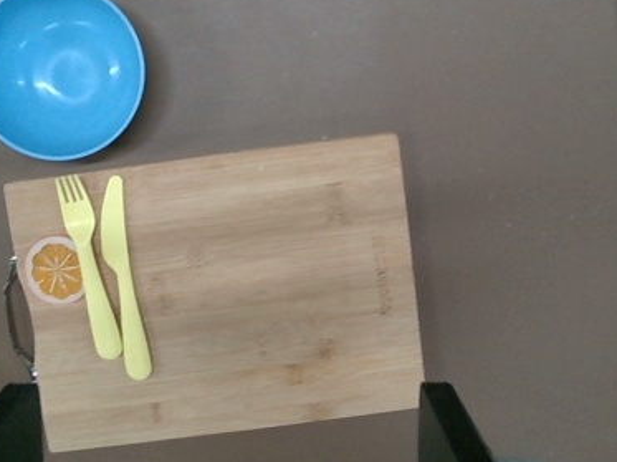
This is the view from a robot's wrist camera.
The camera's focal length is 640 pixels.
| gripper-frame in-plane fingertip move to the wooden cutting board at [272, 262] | Right 1 cm, down 6 cm. |
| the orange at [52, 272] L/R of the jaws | Left. |
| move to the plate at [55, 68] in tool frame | Left 17 cm, up 10 cm, forward 37 cm. |
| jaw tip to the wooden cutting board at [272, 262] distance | 37 cm. |
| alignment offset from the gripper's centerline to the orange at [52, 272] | Left 17 cm, down 7 cm. |
